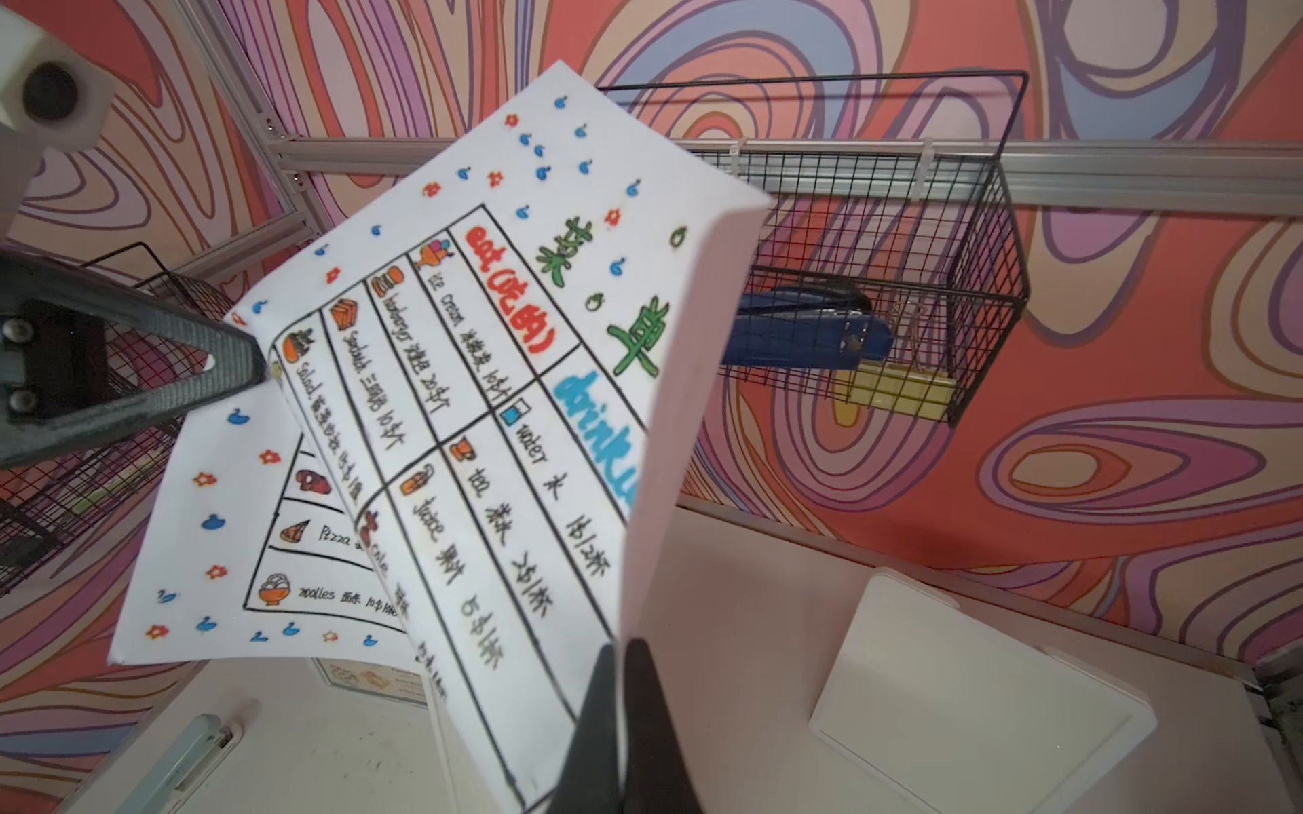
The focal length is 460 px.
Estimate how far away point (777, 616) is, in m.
0.566
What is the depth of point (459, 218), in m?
0.175
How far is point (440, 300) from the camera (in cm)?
16.4
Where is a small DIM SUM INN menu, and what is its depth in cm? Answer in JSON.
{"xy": [491, 337], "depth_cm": 15.3}
